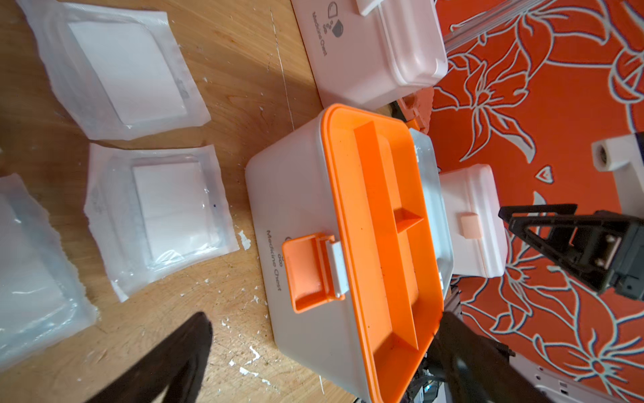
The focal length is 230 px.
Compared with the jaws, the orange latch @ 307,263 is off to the left.
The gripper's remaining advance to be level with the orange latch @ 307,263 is 6.0 cm.
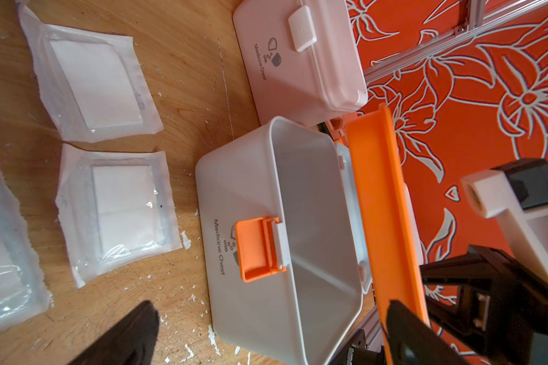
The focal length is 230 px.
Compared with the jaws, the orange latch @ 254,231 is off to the left.
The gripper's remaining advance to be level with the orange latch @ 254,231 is 8.9 cm.
